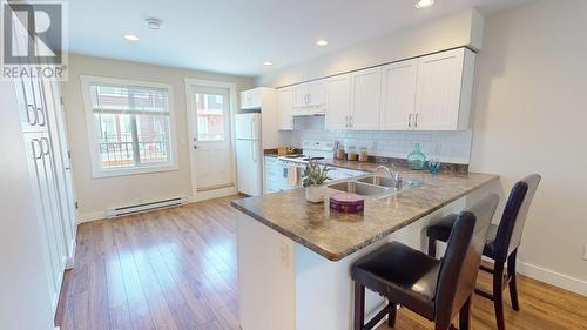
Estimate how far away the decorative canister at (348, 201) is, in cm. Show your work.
Edges: (328, 202), (364, 204)
Physical span ≈ 19.5 cm
Span in the image = √((364 - 328)² + (204 - 202)²) = 36 px
Focal length ≈ 250 px
Distance = focal length · physical span / span in the image = 250 · 19.5 / 36 = 135.4 cm
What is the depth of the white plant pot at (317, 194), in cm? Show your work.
Edges: (305, 194), (326, 194)
Physical span ≈ 12.6 cm
Span in the image = 326 - 305 = 21 px
Distance = focal length · physical span / span in the image = 250 · 12.6 / 21 = 150.0 cm
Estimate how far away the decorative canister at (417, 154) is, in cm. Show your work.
Edges: (416, 142), (416, 169)
Physical span ≈ 30.7 cm
Span in the image = 169 - 142 = 27 px
Distance = focal length · physical span / span in the image = 250 · 30.7 / 27 = 284.3 cm
